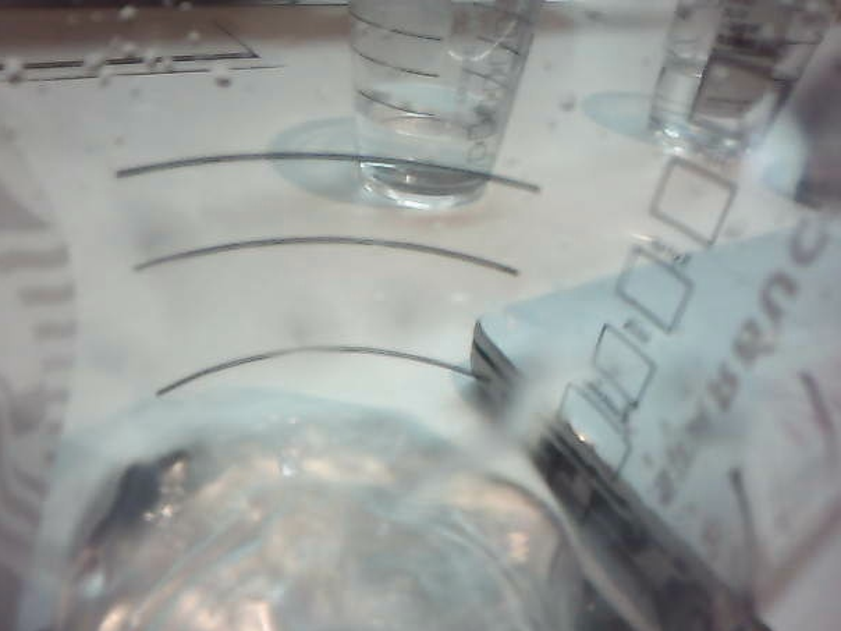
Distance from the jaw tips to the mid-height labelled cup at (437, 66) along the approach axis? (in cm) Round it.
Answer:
19
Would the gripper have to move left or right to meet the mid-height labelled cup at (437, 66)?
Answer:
right
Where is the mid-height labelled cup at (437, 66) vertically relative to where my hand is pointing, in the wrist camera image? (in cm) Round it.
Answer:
5 up
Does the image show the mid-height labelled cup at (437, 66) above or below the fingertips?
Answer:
above
